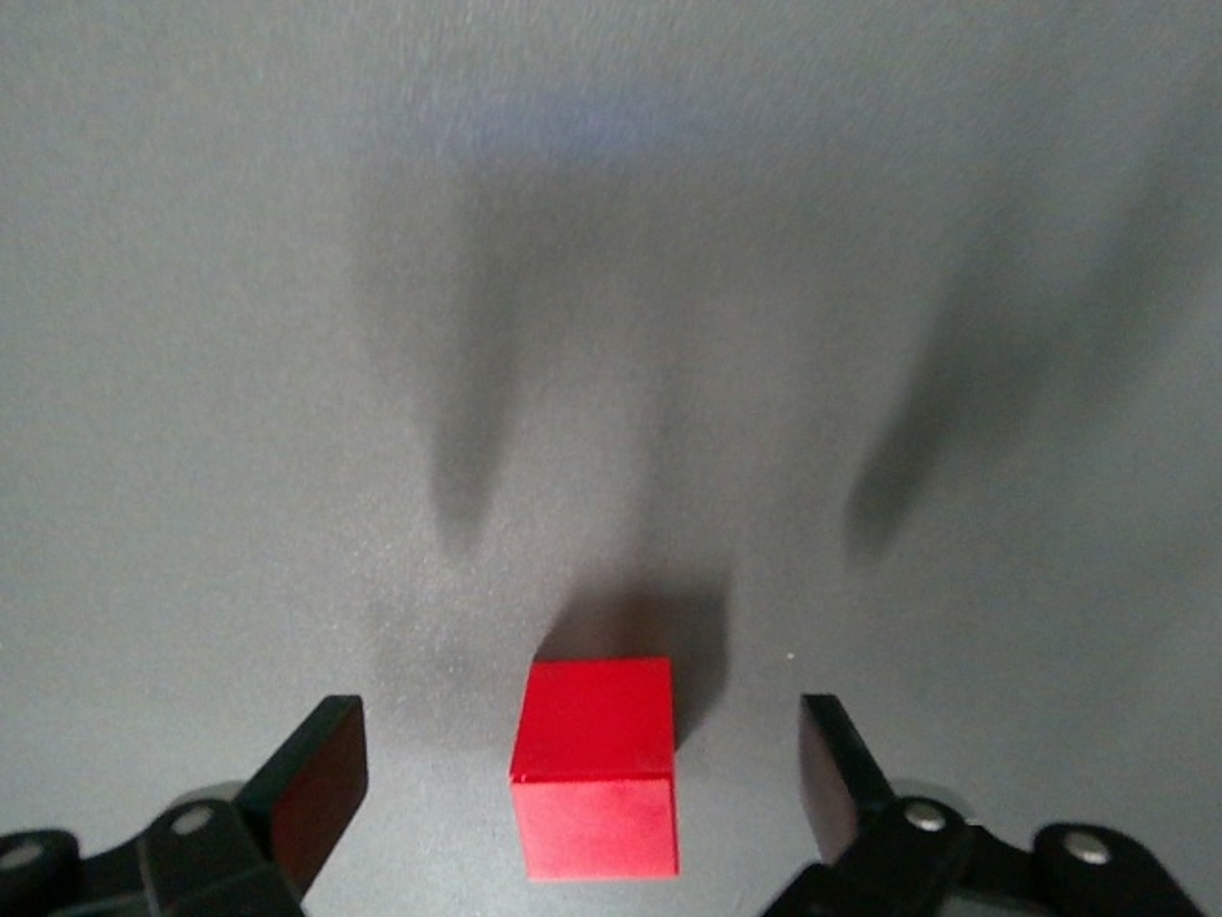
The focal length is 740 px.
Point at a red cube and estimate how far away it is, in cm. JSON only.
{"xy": [592, 772], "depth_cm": 15.3}
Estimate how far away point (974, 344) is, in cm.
14.8
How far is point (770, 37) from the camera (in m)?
0.126
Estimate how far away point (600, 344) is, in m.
0.151
